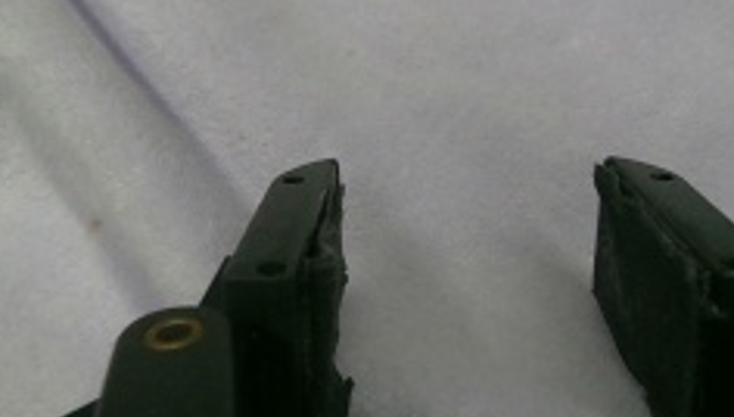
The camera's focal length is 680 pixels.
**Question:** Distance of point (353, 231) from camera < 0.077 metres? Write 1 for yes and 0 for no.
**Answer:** 0

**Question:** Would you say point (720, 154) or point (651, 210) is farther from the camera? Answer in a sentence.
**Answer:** My answer is point (720, 154).

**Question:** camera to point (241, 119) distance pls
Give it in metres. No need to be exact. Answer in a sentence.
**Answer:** It's roughly 0.13 metres from the lens.

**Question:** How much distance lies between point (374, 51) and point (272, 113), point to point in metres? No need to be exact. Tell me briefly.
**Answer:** Estimated: 0.03 metres.

